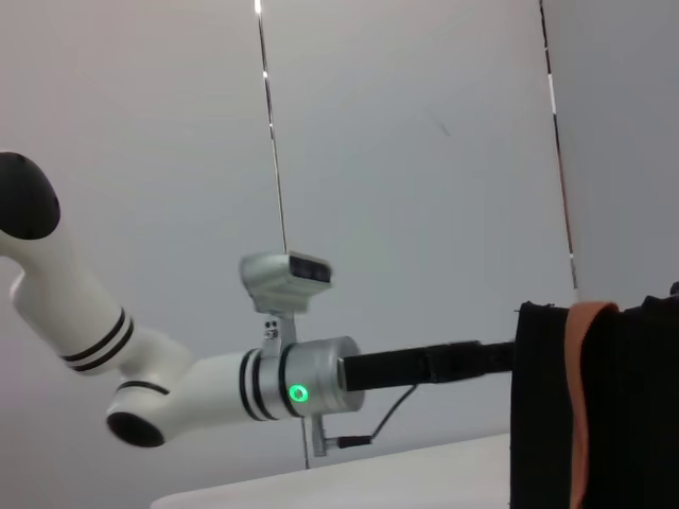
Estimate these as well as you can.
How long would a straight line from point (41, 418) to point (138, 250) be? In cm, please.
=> 22.9 cm
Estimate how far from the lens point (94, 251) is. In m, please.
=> That's 0.810 m.
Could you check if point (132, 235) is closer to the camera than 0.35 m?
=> No.
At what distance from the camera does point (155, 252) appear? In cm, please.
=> Roughly 82.6 cm.
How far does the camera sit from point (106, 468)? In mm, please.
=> It's about 792 mm away.
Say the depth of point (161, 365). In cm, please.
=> The camera is 51.9 cm from point (161, 365).
